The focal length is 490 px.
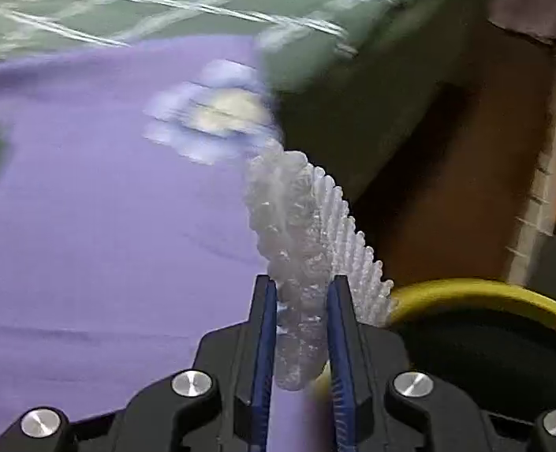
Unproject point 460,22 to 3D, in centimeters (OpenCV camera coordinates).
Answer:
(65.9, -72.5, 155.2)

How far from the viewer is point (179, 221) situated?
0.319 metres

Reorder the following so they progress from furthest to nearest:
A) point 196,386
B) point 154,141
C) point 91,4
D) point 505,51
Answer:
point 505,51, point 91,4, point 154,141, point 196,386

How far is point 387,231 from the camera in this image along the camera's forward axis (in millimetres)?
1409

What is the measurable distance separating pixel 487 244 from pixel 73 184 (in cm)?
127.4

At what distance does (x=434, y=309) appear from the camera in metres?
0.329

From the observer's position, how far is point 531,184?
153.9 cm

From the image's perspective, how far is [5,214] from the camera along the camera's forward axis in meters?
0.328

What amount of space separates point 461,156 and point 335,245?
5.486 feet

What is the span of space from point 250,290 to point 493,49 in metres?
2.591

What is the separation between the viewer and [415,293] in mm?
327

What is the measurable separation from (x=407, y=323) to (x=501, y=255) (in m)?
1.142

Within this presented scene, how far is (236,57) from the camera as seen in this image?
0.461 meters

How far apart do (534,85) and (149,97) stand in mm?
2195

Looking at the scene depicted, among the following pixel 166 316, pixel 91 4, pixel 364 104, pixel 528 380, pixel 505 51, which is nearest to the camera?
pixel 166 316

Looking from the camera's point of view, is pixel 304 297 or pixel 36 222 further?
pixel 36 222

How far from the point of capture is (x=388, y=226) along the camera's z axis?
1.427 m

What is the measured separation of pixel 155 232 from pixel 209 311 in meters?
0.076

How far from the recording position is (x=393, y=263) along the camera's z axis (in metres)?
1.321

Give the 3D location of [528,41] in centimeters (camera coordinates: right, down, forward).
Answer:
(147.0, -105.4, 242.3)

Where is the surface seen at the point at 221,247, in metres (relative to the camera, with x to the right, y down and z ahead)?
(-0.035, 0.013, 0.300)

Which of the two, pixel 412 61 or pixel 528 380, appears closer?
pixel 528 380
